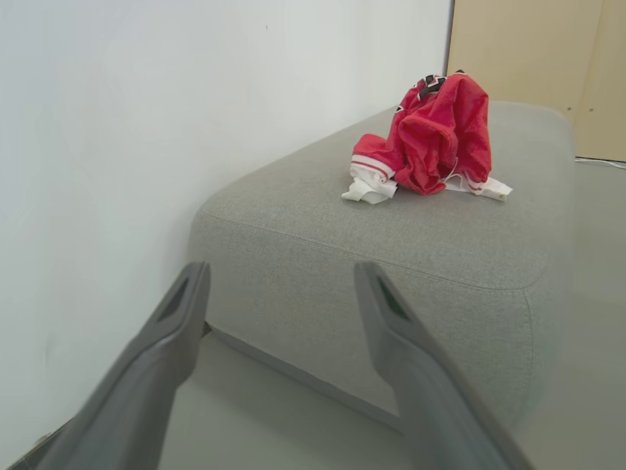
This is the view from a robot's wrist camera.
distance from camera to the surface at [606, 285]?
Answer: 92.3 cm
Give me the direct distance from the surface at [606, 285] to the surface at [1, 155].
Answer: 122.3 cm
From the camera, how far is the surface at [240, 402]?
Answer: 65.7 cm
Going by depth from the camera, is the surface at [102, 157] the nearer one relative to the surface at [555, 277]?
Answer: No
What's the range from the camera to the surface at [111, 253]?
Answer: 56.3 cm
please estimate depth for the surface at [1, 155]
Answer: 40.6 cm
